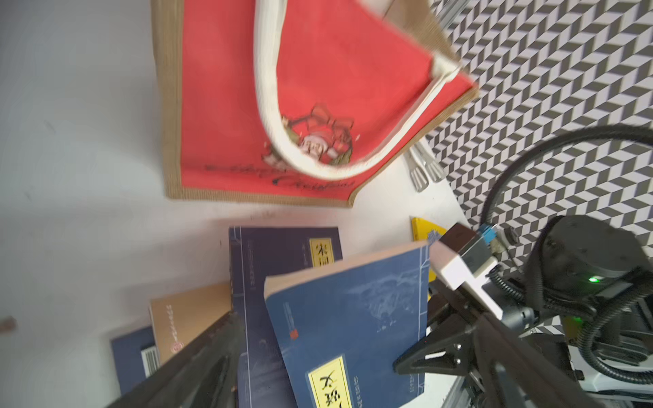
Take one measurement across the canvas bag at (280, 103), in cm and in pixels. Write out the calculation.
Actual size ≈ 27.2 cm
Edges: (162, 103), (464, 103)
Size in pixels = 464 − 162 = 302 px
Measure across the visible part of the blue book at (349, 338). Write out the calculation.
Actual size ≈ 13.5 cm
Edges: (282, 354), (426, 320)
Size in pixels = √((426 − 282)² + (354 − 320)²) = 148 px
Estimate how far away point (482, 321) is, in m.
0.087
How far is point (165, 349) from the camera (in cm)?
18.4
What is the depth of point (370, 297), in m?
0.189
